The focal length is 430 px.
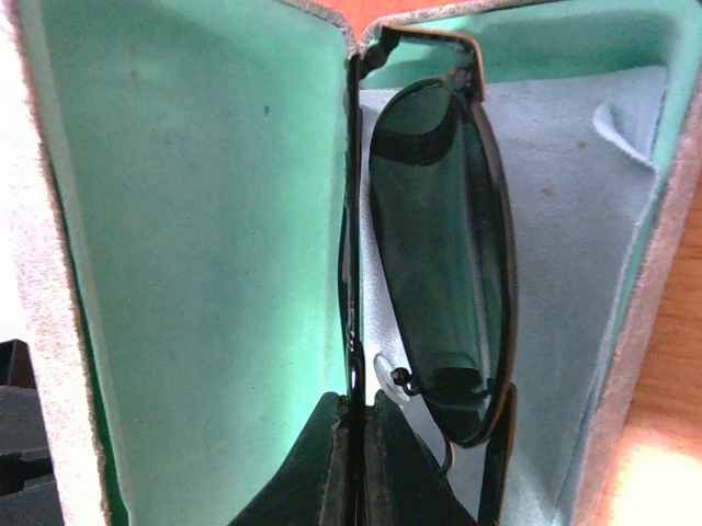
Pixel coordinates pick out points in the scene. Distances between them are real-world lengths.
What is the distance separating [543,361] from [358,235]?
0.049m

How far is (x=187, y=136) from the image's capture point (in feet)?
0.240

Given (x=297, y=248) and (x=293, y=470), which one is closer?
(x=293, y=470)

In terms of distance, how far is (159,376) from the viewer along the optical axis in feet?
0.241

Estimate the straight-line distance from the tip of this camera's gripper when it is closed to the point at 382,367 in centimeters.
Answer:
1.3

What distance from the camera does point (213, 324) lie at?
0.270 ft

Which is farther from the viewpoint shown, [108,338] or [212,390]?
[212,390]

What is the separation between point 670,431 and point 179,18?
4.42 inches

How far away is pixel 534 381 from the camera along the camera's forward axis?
9.3 cm

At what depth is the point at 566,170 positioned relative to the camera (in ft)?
0.267

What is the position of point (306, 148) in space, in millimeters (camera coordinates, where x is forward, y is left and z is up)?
(95, 10, 25)

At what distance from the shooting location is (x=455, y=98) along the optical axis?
83mm

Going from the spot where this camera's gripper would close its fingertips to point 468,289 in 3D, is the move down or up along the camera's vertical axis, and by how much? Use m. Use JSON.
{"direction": "up", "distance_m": 0.027}

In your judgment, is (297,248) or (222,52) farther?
(297,248)

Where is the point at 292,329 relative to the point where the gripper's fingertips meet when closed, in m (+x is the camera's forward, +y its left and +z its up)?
(0.007, 0.015, 0.016)

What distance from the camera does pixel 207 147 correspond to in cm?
7.7

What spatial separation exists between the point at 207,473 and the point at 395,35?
3.94 inches

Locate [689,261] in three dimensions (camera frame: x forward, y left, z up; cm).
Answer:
(7.2, -5.8, 0.0)

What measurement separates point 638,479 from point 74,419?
10.3 centimetres

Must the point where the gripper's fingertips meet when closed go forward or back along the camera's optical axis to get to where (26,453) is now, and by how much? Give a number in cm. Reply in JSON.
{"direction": "forward", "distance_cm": 2.0}

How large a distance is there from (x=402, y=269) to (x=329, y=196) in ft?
0.080

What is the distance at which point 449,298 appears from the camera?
0.093 meters

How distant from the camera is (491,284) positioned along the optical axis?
8.6cm

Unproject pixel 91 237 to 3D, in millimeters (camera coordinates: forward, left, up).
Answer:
(61, 37, 3)

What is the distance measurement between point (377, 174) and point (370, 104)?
0.016 metres
